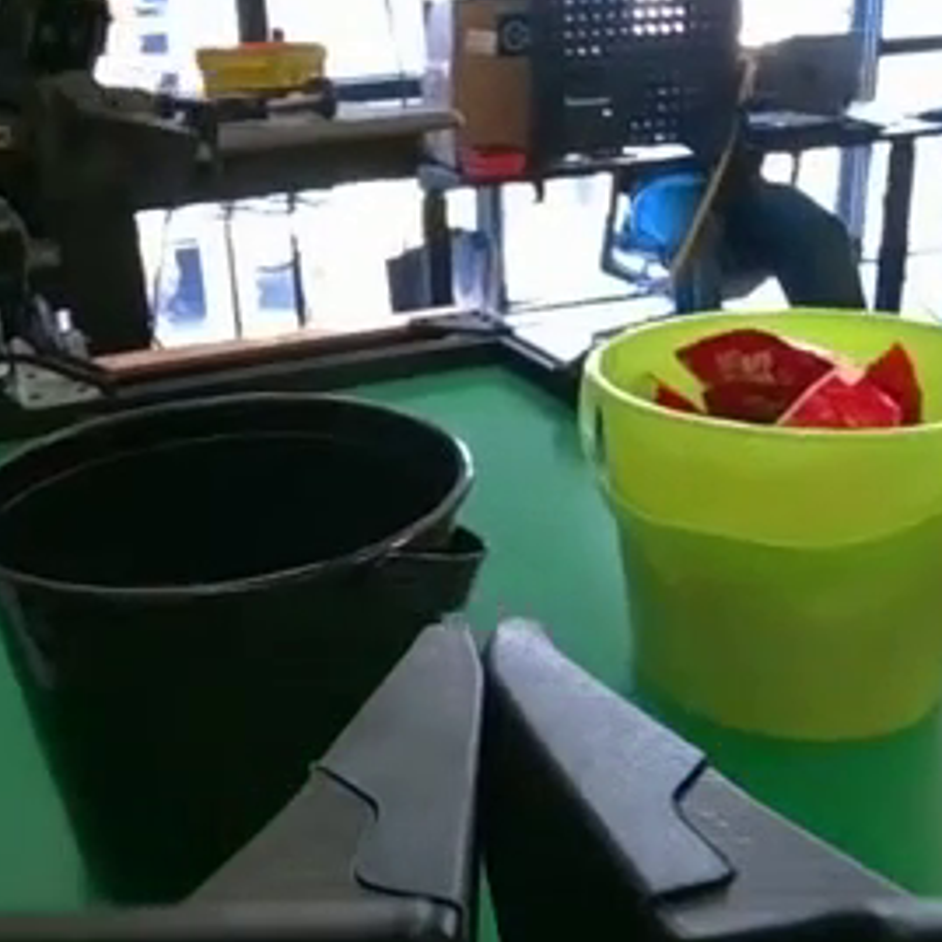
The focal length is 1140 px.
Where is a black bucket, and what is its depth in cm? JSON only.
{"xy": [222, 551], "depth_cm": 40.2}
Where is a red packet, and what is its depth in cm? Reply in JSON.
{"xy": [891, 372], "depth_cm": 37.8}
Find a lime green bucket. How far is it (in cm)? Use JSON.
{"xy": [796, 618], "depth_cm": 35.9}
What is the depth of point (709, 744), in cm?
38.6
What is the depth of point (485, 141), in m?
2.58
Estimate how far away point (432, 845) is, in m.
0.06
